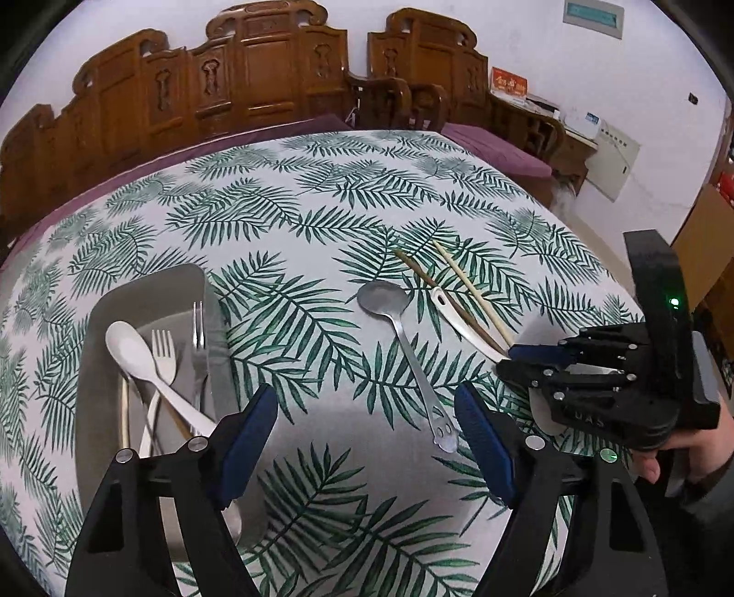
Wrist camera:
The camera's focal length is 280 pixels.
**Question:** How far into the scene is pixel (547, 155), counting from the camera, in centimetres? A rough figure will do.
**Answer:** about 94 cm

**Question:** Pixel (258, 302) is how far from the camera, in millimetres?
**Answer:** about 239 mm

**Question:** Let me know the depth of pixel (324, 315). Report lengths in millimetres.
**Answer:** about 238 mm

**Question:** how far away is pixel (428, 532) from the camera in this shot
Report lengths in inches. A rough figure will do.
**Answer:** about 5 in

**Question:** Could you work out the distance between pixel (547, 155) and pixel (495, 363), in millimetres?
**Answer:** about 1274 mm

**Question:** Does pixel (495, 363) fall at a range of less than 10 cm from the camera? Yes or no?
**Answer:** no

